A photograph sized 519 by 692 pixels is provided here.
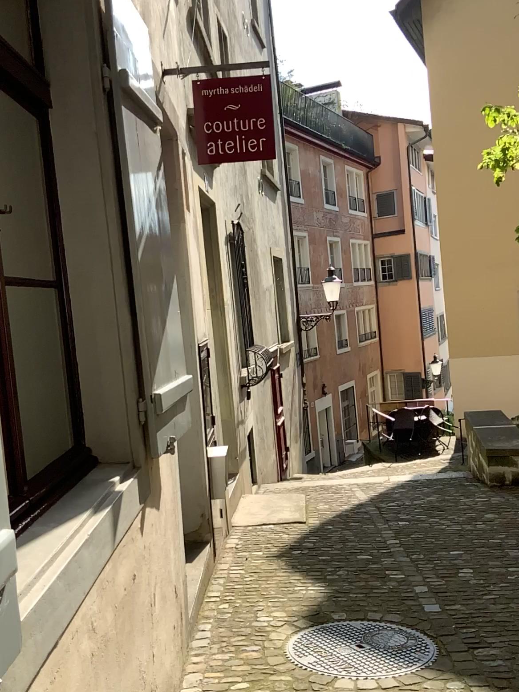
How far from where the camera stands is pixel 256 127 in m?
4.02

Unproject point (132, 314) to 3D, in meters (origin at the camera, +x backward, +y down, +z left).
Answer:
(-2.54, -0.11, 0.45)

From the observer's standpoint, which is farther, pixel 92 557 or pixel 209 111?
pixel 209 111

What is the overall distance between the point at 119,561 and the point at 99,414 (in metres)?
0.56

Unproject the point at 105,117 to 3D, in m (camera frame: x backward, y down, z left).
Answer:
(-2.51, -0.81, 0.54)

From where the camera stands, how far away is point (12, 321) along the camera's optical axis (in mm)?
2581

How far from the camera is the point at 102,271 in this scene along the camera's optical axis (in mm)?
2473

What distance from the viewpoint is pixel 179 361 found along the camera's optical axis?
182 inches

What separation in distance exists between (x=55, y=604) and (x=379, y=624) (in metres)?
2.45

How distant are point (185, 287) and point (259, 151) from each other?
42.1 inches

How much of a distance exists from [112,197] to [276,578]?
279cm

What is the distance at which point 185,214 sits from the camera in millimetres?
4654

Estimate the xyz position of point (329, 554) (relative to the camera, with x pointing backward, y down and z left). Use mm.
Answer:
(-4851, 1425, -479)

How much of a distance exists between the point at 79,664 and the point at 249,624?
2119 millimetres

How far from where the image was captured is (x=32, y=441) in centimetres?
245

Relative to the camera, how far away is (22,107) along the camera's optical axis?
2345 millimetres

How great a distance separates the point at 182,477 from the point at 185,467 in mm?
85

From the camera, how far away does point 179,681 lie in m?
3.05

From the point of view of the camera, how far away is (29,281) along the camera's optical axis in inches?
101
